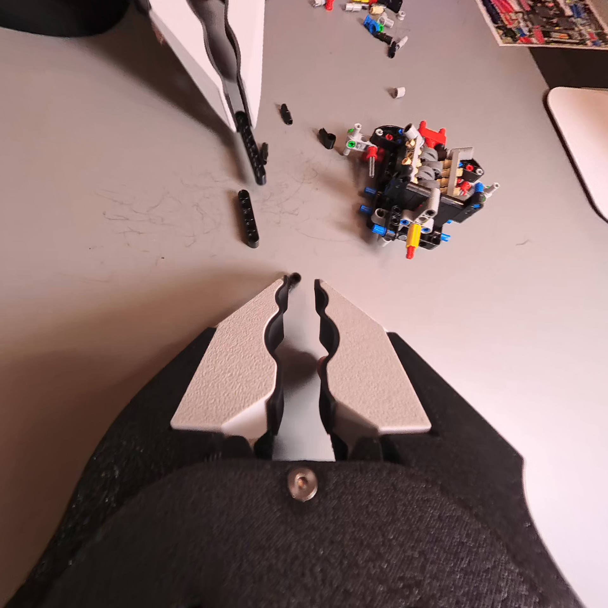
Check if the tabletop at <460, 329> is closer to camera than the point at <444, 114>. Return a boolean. True
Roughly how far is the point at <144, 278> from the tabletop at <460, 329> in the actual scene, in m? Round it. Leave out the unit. 0.21
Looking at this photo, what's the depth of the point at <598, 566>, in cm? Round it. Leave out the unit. 16
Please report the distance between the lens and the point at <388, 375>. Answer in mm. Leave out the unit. 77
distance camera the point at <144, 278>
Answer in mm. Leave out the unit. 152
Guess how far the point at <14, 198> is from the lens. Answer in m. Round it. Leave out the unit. 0.15
